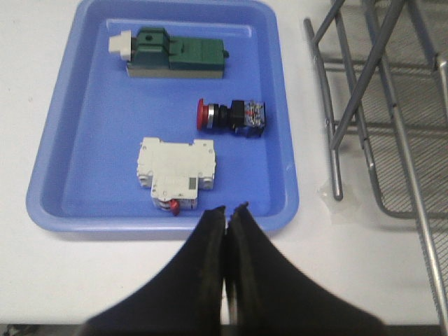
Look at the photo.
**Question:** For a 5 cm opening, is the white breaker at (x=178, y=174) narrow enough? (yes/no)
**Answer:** No

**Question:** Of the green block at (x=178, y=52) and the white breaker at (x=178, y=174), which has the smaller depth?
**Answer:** The white breaker

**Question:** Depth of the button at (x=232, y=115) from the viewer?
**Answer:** 38.0 cm

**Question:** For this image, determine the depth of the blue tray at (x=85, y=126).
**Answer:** 38.0 cm

